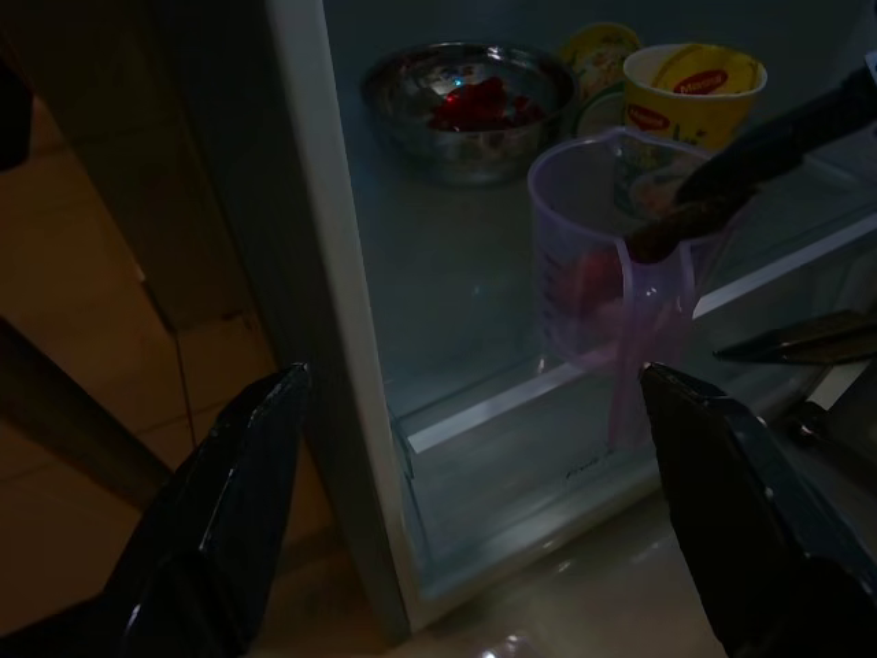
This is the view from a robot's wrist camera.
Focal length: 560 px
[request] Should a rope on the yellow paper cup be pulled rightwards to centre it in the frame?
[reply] no
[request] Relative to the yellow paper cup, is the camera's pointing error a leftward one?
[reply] yes
